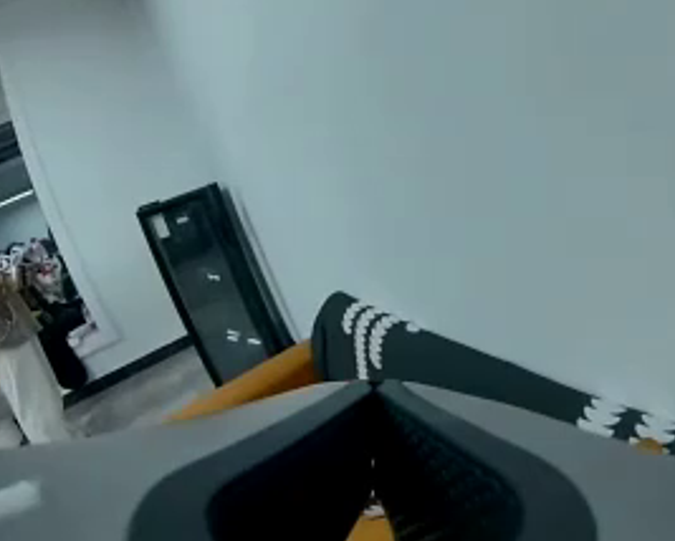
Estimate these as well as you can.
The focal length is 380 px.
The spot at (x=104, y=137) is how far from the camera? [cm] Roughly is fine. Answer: Roughly 219 centimeters.
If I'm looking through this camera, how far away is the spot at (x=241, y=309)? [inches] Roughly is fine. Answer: Roughly 72 inches.
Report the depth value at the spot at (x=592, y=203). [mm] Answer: Roughly 316 millimeters.
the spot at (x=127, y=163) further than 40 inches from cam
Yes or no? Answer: Yes.
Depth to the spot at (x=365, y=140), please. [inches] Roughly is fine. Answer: Roughly 24 inches.
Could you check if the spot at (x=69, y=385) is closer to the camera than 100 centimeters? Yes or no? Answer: No.
